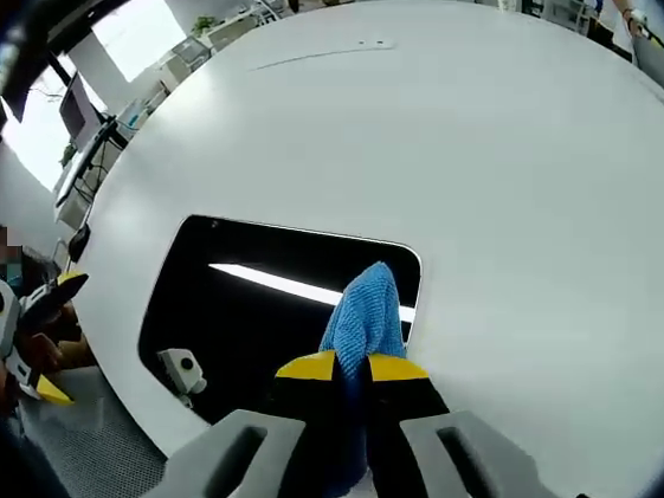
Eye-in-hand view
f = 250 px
Operator: Locate any table with one point. (Use "can't see it" if it's out of view.)
Robot: (479, 143)
Operator: quick q: pixel (252, 222) under 31cm from the cam?
Robot: Yes.
Operator: Please compute the straight-line distance between pixel (522, 83) and pixel (483, 143). Answer in cm. Digits only.
Robot: 17.4
Operator: Can the camera see the cleaning cloth right now?
Robot: Yes.
